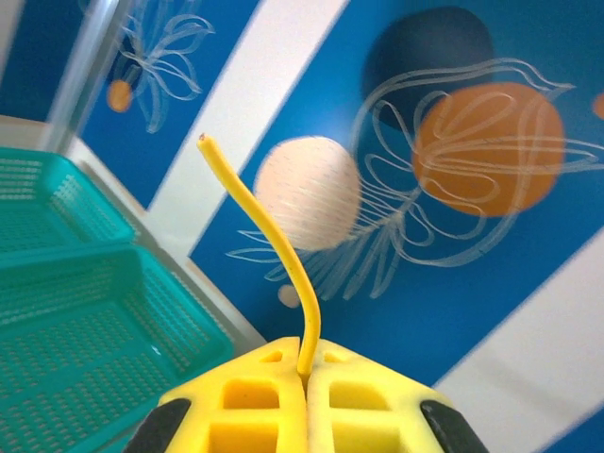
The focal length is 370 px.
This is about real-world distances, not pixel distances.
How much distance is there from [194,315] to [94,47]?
0.529m

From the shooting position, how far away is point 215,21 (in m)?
0.596

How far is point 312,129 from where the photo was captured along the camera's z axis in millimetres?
534

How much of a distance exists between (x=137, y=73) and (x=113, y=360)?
50.2cm

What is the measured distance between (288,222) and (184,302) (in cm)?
21.1

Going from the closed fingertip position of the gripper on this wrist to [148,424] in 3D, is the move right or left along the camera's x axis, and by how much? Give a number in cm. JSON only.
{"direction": "left", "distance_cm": 2.5}

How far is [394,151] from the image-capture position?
485mm

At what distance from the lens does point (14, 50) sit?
2.033 ft

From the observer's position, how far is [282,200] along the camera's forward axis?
56.4 cm

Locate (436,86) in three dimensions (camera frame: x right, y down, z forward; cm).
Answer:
(16.9, -17.4, 45.8)

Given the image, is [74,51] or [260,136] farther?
[74,51]

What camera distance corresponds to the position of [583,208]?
0.399 meters

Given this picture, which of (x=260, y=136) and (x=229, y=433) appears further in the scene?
(x=260, y=136)

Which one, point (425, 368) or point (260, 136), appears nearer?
point (425, 368)

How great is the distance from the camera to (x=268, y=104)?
56.3 cm

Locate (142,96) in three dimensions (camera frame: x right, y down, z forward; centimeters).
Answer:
(-28.9, -23.9, 67.8)

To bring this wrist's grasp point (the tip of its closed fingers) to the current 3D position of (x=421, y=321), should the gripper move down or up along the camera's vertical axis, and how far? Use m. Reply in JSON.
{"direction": "down", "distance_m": 0.090}

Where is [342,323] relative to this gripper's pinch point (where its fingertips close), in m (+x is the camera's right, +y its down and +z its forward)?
(0.059, 0.106, 0.440)

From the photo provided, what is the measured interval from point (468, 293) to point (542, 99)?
0.781ft

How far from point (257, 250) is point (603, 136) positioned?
45.8 cm

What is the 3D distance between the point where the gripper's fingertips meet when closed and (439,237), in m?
0.412

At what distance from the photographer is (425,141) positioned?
0.468 metres

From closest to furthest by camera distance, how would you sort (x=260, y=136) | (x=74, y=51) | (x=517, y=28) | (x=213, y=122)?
(x=517, y=28)
(x=260, y=136)
(x=213, y=122)
(x=74, y=51)

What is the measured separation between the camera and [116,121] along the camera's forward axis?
2.340ft

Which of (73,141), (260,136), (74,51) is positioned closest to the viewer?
(260,136)

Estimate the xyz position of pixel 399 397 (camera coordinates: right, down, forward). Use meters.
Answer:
(0.018, 0.030, 0.065)

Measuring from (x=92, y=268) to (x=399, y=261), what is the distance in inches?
17.99
